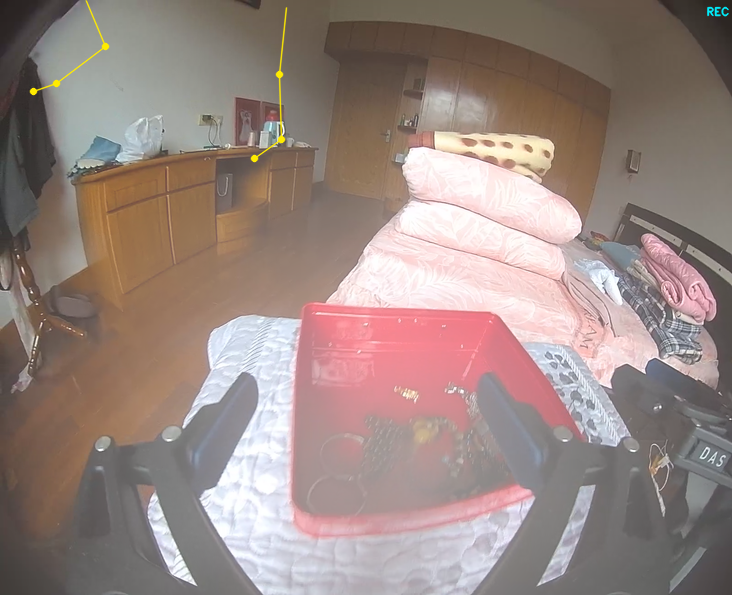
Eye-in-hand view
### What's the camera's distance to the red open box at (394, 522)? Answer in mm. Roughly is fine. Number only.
136

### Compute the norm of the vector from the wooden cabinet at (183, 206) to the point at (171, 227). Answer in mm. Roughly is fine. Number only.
136

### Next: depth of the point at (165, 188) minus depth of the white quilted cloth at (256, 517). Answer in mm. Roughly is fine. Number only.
908

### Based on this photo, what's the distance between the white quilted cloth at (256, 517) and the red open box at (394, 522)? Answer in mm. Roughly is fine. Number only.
108

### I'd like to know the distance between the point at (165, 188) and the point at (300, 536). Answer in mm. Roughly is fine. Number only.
1529

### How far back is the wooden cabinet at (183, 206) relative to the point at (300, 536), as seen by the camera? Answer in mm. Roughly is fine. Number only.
1084

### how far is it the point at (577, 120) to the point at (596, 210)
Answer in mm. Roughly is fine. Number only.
1145

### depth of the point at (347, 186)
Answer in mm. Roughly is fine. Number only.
3800

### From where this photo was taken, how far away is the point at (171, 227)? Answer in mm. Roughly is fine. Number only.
1193

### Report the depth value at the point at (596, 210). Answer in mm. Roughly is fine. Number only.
2395

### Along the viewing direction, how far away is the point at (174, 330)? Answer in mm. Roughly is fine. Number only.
1012

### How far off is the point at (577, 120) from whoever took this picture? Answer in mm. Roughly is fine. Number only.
2129

